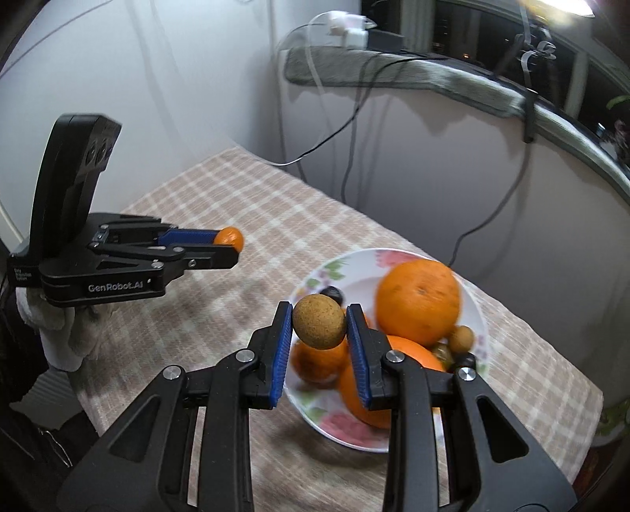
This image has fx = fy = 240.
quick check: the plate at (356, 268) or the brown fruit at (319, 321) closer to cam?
The brown fruit sits closer.
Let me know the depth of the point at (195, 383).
Depth: 2.6 inches.
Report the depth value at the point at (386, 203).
Depth: 17.9 inches.
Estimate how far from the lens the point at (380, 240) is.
Approximately 11.0 inches.
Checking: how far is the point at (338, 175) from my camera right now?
19.8 inches.
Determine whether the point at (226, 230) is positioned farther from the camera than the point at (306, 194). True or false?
false
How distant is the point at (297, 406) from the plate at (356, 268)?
About 5.2 inches, straight-line.
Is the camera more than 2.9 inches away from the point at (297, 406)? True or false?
true
